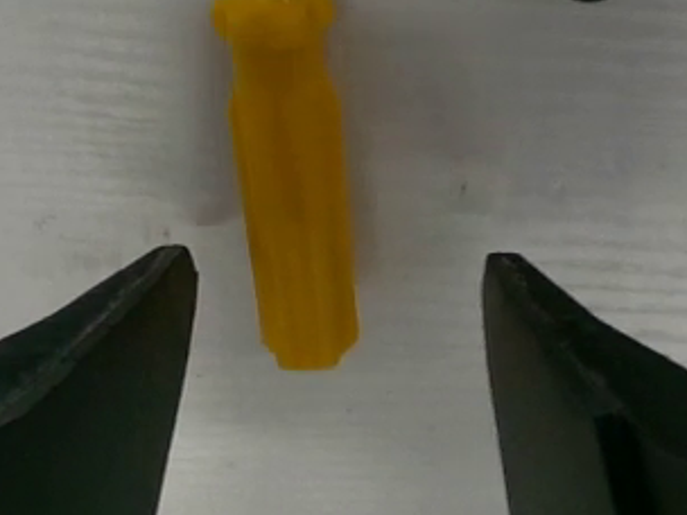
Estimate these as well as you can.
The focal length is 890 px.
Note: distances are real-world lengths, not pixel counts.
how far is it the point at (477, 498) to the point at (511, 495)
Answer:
Roughly 77 millimeters
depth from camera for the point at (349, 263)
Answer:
Roughly 149 millimeters
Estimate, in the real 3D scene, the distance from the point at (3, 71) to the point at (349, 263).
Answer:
Roughly 64 millimeters
